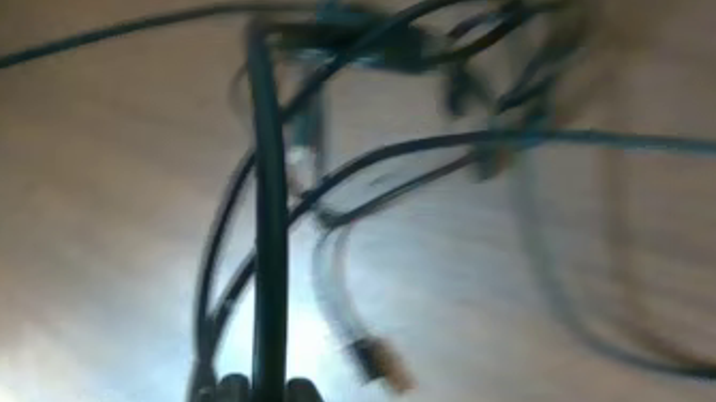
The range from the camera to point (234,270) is 42.0 cm.
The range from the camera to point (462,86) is 30.0 cm.
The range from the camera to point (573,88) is 27.3 cm.
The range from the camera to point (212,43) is 38.4 cm.
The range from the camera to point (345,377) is 38.9 cm.
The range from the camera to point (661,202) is 26.6 cm.
